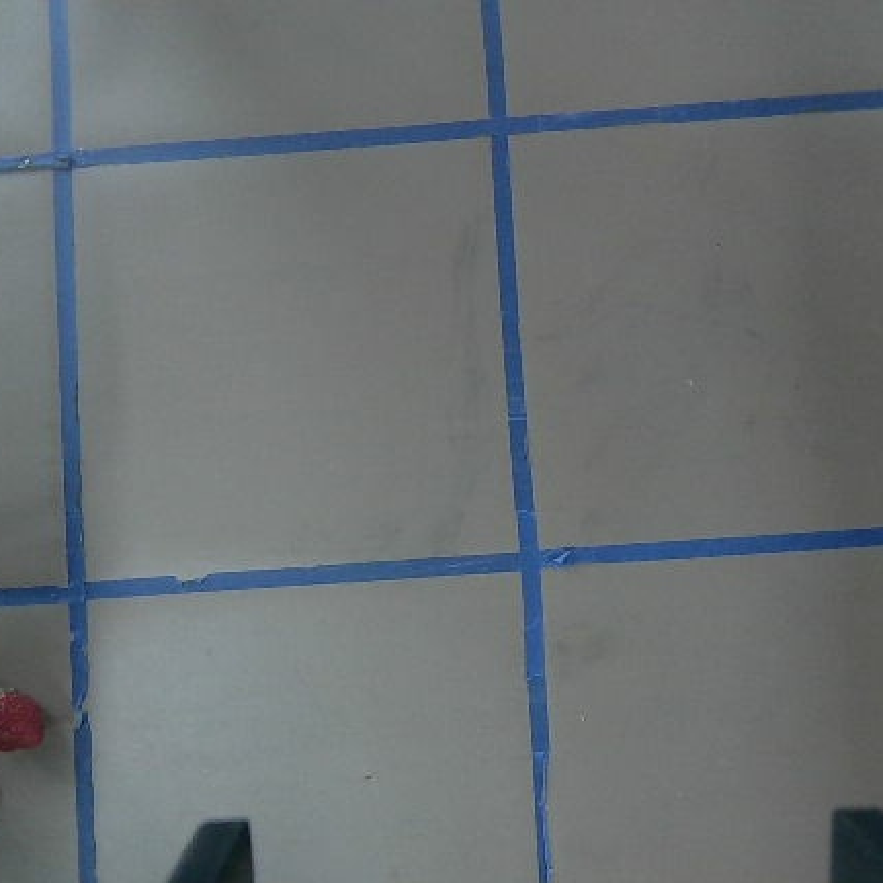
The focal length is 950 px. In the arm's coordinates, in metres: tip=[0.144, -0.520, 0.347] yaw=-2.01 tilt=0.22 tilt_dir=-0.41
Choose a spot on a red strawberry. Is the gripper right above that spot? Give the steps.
Red strawberry: pixel (7, 716)
Spot straight below the gripper: (501, 679)
Error right in the image ≈ -0.250 m
Error up in the image ≈ -0.010 m
Image right, in the arm's axes = (cos(yaw), sin(yaw)) = (cos(-2.01), sin(-2.01)) = (-0.425, -0.905)
Image up, in the arm's axes = (-sin(yaw), cos(yaw)) = (0.905, -0.425)
Move = error right × image right + error up × image up = -0.250 × (-0.425, -0.905) + (-0.010) × (0.905, -0.425) = (0.097, 0.231) m
New position = tip + move = (0.144, -0.520) + (0.097, 0.231) = (0.241, -0.289) m
Distance to move = √(0.097² + 0.231²) = 0.251 m
Lined up (within 0.02 m)? 0.251 ≥ 0.02, so no
